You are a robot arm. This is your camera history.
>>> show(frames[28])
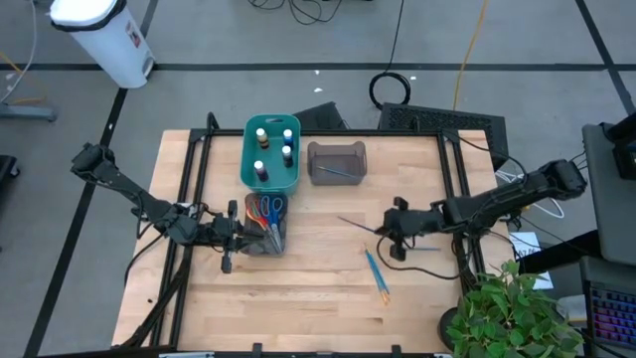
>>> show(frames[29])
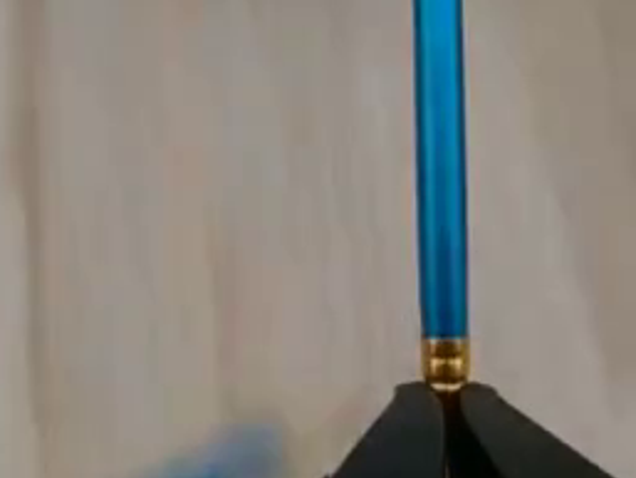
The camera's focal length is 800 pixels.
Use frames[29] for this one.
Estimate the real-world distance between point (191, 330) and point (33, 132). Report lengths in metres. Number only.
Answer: 0.087
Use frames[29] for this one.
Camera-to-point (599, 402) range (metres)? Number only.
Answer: 0.183
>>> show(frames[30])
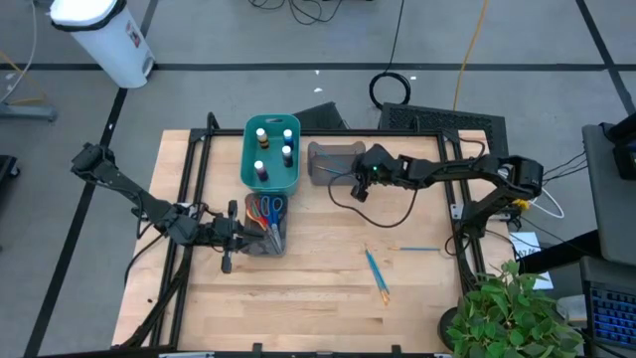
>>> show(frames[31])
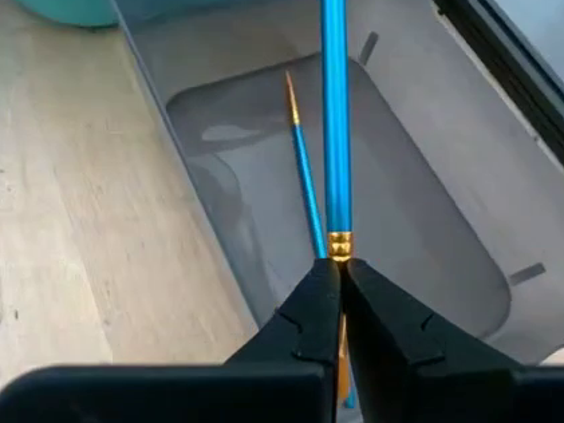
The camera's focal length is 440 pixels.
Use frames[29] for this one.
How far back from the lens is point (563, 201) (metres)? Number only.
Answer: 0.209
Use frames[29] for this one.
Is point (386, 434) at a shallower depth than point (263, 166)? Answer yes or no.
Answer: yes
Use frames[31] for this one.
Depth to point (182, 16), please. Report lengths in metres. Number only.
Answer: 0.236
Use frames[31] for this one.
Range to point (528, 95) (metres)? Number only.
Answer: 0.246
